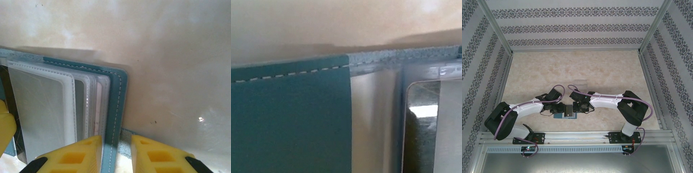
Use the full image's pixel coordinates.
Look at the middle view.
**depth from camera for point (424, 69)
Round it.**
8 centimetres.

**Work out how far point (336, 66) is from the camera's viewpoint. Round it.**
8 centimetres.

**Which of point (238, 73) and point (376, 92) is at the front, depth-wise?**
Point (238, 73).

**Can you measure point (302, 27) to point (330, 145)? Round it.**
4 centimetres.

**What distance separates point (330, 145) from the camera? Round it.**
8 centimetres.

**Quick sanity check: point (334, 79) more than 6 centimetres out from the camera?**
Yes.

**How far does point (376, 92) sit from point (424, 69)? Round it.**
2 centimetres.

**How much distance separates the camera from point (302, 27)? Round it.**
8 centimetres.

